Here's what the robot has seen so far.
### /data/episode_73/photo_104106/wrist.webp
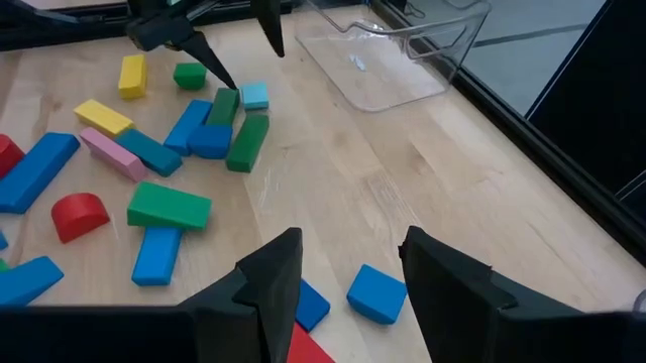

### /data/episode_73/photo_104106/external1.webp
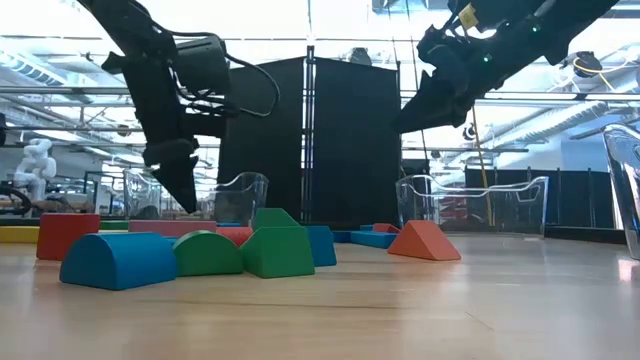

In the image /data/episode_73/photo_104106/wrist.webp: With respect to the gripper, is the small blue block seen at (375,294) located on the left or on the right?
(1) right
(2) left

(1)

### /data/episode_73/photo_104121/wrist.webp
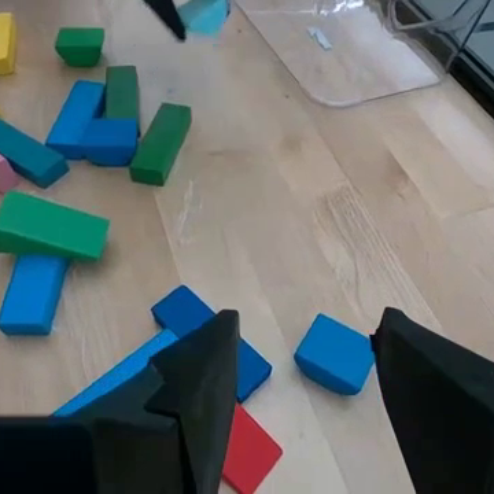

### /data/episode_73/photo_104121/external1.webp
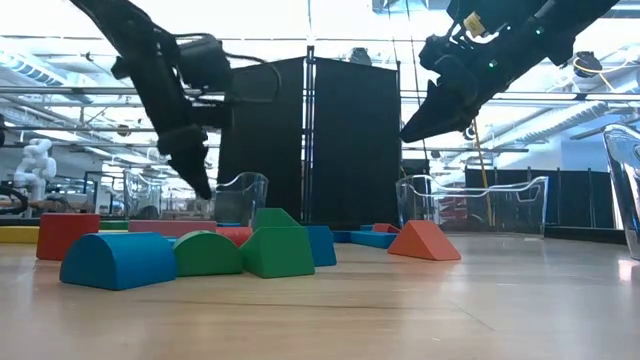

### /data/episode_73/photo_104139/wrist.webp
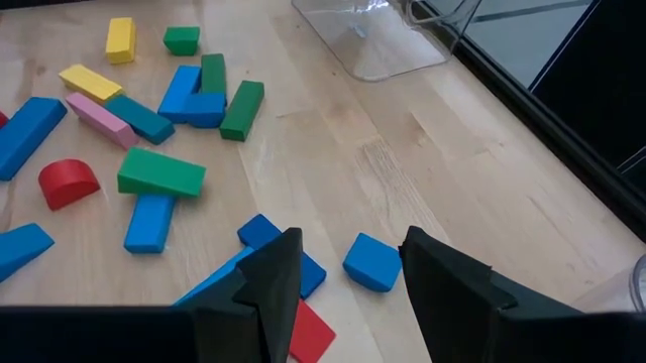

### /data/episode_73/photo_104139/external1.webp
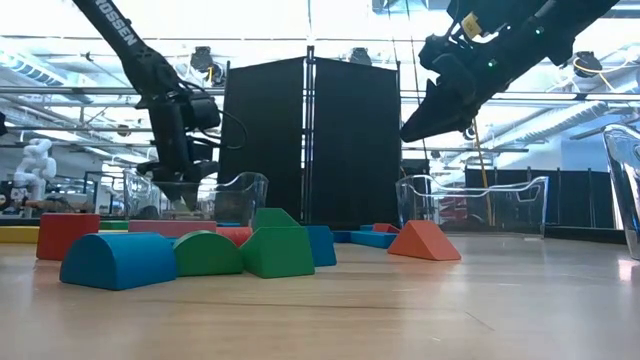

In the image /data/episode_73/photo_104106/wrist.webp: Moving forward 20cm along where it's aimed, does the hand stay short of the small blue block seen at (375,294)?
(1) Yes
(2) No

(2)

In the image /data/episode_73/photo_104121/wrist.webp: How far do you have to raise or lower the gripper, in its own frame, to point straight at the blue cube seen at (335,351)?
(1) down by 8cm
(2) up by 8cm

(1)

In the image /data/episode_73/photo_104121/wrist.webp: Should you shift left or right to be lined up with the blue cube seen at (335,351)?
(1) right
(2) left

(1)

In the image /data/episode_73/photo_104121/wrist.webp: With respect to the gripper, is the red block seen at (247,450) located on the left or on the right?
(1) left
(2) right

(1)

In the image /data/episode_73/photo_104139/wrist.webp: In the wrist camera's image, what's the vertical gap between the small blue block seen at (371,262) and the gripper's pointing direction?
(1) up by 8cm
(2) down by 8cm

(2)

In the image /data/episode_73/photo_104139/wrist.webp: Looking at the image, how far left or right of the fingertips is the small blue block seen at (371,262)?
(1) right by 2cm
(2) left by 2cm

(1)

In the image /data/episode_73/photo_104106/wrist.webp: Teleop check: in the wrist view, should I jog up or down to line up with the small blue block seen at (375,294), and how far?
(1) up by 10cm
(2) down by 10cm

(2)

